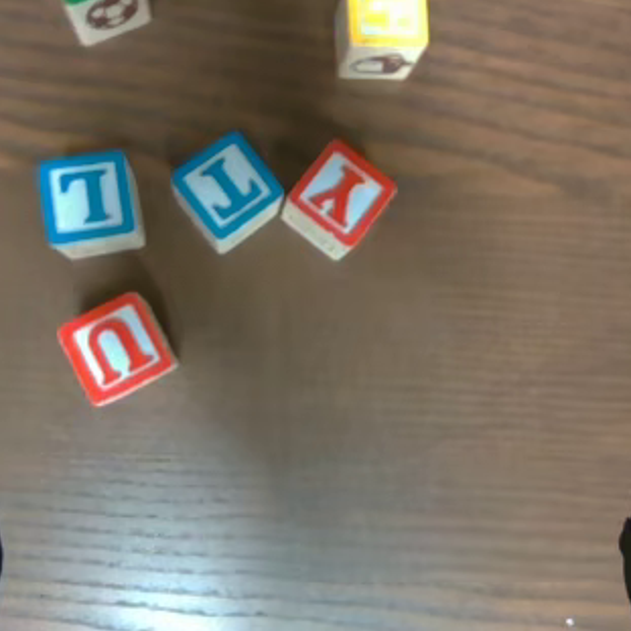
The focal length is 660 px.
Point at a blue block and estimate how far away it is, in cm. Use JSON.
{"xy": [226, 189], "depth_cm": 23.5}
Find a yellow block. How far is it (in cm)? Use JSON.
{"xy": [384, 23], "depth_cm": 24.8}
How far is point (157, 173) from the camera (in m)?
0.264
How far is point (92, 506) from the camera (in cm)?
24.8
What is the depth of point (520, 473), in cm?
26.9
